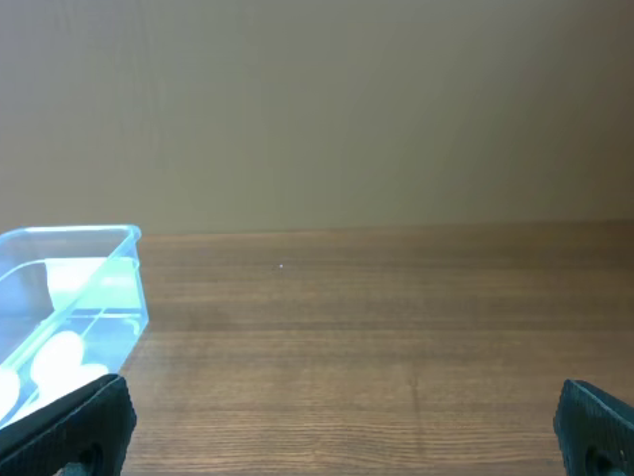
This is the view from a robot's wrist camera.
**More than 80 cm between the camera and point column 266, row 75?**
no

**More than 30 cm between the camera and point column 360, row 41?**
yes

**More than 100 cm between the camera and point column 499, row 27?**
no

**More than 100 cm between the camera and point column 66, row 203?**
no

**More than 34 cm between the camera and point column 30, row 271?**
yes

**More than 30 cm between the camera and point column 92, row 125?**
yes

